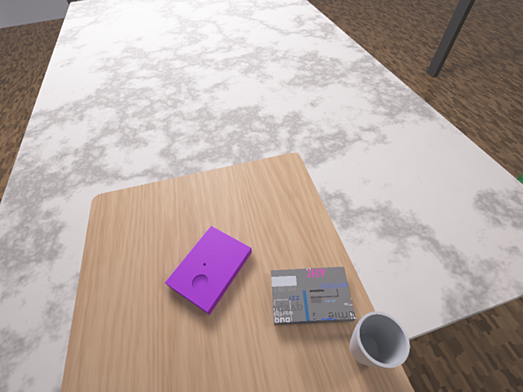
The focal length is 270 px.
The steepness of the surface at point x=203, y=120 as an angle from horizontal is 0°.
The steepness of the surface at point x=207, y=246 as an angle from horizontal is 0°.
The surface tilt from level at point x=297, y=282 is 0°.
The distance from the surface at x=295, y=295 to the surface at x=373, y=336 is 115 mm.
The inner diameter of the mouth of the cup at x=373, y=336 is 51 mm.
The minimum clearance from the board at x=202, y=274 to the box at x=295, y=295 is 47 mm.
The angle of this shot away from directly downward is 37°.
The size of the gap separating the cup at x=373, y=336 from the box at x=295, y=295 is 14 mm.
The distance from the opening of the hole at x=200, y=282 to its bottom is 4 mm.
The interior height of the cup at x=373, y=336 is 76 mm.
